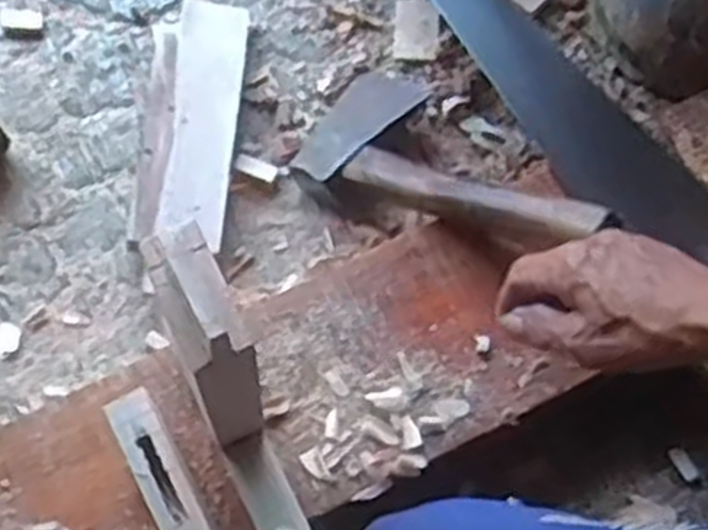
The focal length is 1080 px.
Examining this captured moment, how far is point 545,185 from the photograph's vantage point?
0.80m

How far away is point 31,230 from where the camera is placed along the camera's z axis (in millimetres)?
847

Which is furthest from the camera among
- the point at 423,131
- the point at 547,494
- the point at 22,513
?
the point at 423,131

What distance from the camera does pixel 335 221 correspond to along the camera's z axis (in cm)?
85.6

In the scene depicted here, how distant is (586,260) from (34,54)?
0.52 metres

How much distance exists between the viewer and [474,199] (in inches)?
28.95

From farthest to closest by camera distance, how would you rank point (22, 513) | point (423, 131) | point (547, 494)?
point (423, 131)
point (547, 494)
point (22, 513)

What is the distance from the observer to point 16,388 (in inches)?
31.43

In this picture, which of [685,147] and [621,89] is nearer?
[685,147]

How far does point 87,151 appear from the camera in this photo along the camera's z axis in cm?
87.3

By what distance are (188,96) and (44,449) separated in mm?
297

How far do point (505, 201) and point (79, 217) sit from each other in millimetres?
342

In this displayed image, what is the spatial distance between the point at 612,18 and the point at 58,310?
48.6 centimetres

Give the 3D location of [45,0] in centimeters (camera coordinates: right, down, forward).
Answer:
(-25.5, -21.7, 91.3)

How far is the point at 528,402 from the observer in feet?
2.43

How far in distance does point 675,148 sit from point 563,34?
16.0cm

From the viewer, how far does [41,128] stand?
877 mm

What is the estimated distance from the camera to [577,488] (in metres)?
0.80

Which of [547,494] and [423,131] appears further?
[423,131]

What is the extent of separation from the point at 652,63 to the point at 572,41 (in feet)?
0.25

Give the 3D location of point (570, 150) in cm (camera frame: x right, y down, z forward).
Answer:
(16.0, -8.4, 81.6)

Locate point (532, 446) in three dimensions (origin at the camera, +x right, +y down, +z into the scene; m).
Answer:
(0.134, 0.136, 0.803)
